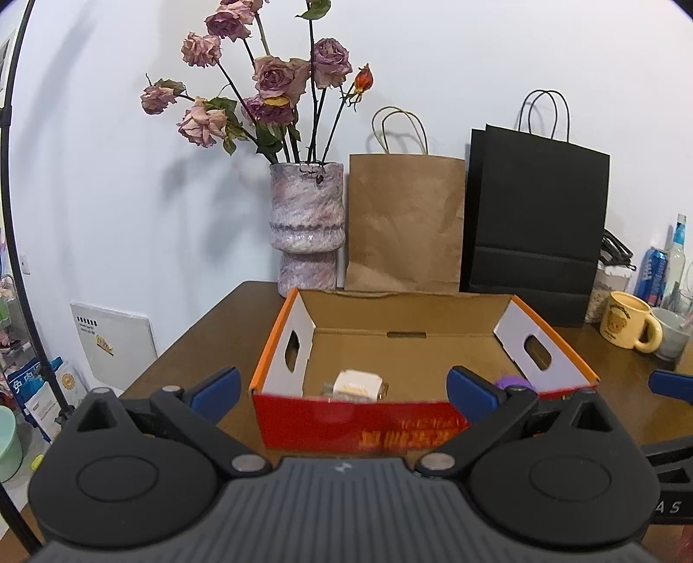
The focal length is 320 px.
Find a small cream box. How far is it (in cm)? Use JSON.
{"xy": [357, 385], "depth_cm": 29.7}
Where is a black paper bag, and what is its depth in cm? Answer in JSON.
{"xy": [537, 229], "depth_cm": 46.2}
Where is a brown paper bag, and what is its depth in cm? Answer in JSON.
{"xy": [402, 225], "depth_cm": 54.4}
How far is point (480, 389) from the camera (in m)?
0.11
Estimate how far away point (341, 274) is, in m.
0.64
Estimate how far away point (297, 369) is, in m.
0.35
